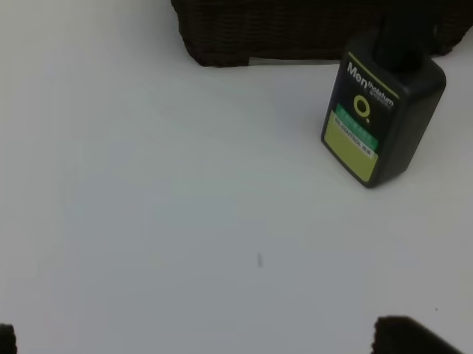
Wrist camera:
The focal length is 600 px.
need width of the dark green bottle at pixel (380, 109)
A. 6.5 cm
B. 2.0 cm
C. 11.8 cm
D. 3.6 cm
A. 6.5 cm
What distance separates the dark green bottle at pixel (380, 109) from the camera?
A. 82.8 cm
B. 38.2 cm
B. 38.2 cm
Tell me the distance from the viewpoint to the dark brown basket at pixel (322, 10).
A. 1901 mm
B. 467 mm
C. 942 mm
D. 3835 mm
B. 467 mm
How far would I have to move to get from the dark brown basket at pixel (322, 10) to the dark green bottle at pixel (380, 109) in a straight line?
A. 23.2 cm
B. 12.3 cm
B. 12.3 cm
